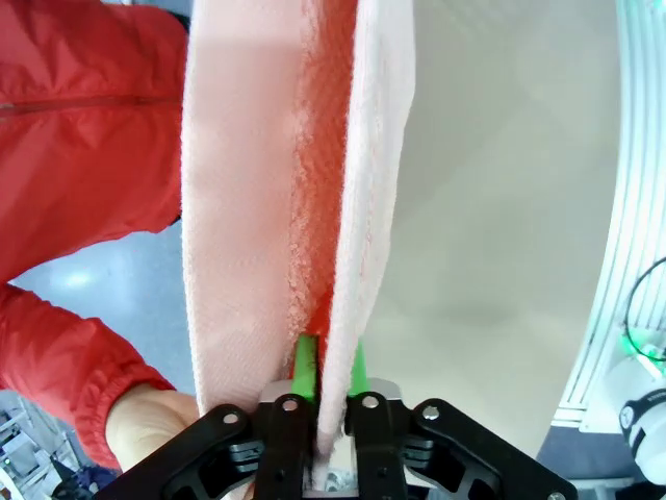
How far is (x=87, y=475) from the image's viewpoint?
2.365 m

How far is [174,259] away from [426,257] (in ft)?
4.973

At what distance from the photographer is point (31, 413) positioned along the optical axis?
3003mm

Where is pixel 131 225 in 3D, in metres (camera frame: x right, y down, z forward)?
(-0.321, -0.048, 0.545)

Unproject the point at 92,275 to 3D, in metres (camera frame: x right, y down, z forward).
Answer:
(-1.448, 0.119, 1.957)

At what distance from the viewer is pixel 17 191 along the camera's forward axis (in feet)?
0.978

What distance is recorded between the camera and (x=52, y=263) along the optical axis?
82.03 inches

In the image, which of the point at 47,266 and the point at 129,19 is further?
the point at 47,266

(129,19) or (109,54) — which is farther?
(129,19)

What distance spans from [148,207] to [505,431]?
668 mm

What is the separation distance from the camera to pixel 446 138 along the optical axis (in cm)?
43.7

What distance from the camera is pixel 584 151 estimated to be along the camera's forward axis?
38.8cm

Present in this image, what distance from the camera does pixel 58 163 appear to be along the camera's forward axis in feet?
1.118

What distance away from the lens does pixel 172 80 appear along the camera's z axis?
478mm

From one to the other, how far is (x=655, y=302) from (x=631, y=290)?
70 mm

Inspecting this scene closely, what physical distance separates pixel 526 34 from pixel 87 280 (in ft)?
7.933

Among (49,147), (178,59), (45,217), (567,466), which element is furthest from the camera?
(567,466)

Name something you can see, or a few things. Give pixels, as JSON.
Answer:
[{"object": "towel", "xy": [239, 208]}]
